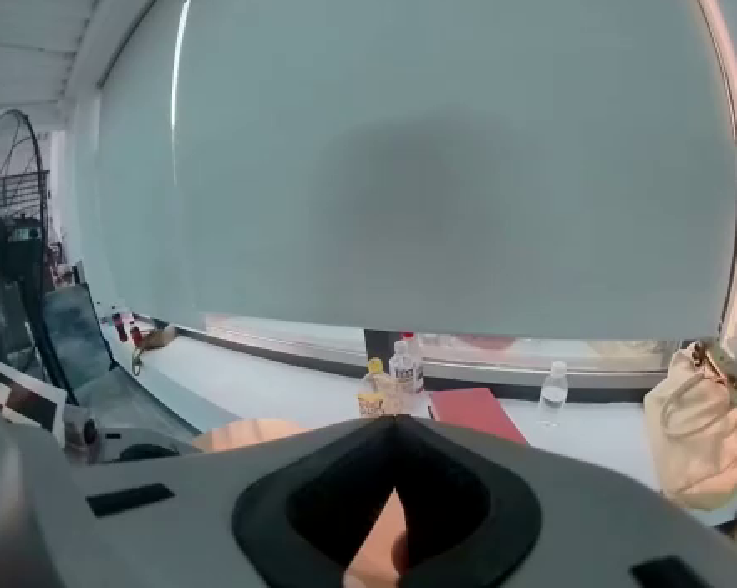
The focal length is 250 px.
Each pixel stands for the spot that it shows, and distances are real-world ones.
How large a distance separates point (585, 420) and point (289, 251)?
917mm

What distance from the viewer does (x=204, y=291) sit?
0.959 metres

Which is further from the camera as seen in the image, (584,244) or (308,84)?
(308,84)

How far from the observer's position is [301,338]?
105.6 centimetres

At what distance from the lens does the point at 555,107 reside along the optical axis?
13.10 inches

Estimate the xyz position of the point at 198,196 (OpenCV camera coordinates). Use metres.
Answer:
(-0.640, -0.357, 0.823)

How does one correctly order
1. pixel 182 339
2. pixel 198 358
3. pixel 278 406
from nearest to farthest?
1. pixel 278 406
2. pixel 198 358
3. pixel 182 339

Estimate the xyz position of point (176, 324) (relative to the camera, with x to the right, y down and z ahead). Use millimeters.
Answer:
(-1074, 173, 1245)

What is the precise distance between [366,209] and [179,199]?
2.877 ft

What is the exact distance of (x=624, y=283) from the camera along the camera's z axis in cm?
36.6

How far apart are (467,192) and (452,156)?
8.1 centimetres

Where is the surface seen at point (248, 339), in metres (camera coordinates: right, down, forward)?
(-0.551, 0.209, 1.103)

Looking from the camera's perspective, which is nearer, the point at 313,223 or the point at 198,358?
the point at 313,223

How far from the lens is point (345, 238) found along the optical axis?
59.9 cm

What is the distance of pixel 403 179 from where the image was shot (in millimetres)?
501

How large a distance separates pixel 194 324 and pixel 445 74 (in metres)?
1.354

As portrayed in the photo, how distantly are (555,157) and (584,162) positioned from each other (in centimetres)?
5.8

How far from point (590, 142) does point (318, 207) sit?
61.3 centimetres

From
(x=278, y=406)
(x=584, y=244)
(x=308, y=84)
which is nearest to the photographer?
(x=584, y=244)

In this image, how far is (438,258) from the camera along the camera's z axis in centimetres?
51.8

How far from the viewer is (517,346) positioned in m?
0.761

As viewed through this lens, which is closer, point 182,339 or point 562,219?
point 562,219

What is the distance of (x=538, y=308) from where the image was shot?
1.503 feet
